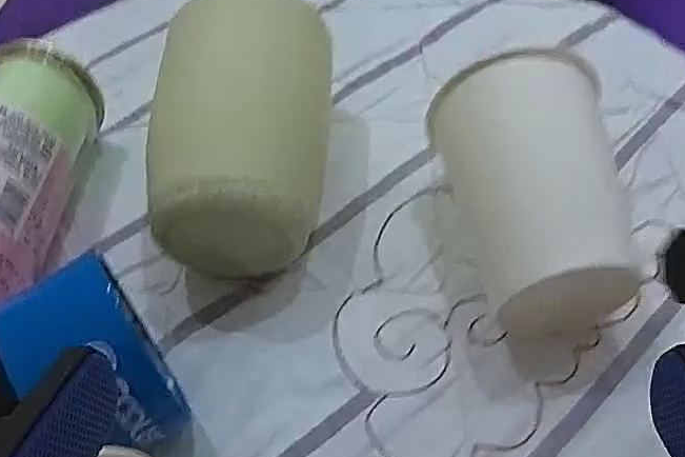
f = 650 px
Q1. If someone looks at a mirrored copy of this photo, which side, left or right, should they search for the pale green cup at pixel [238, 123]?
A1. Right.

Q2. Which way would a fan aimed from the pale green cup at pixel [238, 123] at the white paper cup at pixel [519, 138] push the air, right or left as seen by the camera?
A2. Right.

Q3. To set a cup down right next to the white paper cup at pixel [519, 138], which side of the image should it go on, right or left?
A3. Right.

